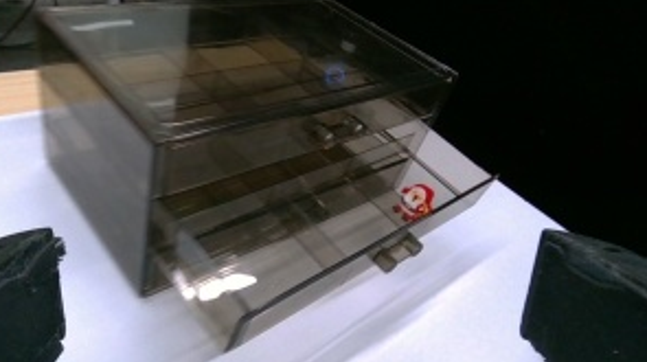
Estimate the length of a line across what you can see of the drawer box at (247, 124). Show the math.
True size ~ 24.8 cm
Edges: (80, 206), (410, 46)
Size in pixels = sqrt((410 - 80)**2 + (206 - 46)**2) = 367 px
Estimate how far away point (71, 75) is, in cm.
24.1
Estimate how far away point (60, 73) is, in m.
0.250
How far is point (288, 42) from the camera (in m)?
0.297
